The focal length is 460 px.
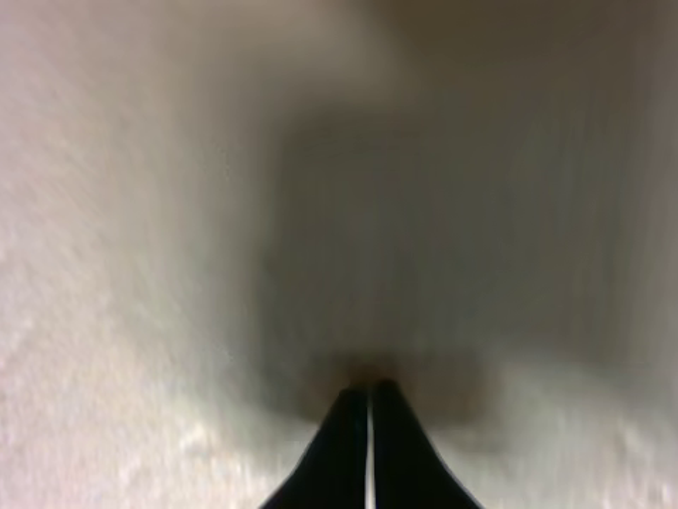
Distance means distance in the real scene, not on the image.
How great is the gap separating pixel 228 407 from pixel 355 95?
63 millimetres

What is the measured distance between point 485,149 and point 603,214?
0.024 m

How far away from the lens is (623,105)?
7.4cm

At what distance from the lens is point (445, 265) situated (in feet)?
0.270

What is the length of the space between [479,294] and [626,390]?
0.034m

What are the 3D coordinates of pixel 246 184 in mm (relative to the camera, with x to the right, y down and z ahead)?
(-16, -12, 83)

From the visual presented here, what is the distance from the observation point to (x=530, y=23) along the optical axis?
7.4cm

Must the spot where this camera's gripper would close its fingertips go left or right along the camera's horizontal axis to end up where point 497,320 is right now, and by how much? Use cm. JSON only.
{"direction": "right", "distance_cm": 2.4}

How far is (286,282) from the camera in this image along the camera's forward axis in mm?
85

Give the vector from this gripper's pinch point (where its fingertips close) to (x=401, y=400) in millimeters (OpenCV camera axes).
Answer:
(5, -9, -17)

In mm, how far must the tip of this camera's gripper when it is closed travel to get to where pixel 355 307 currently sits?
27

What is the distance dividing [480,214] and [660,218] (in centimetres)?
3.2

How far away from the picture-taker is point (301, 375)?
88mm

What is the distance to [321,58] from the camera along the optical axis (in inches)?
3.06

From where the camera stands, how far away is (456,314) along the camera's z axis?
84 mm

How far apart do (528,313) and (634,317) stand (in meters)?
0.020

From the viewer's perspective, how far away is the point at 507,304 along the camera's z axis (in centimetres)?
8.3

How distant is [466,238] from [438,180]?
0.012m

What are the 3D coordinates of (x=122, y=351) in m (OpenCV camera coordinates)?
(-0.042, 0.019, 0.091)

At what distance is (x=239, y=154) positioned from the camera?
8.2 centimetres

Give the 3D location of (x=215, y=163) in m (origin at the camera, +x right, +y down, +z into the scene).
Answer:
(-0.022, -0.016, 0.082)
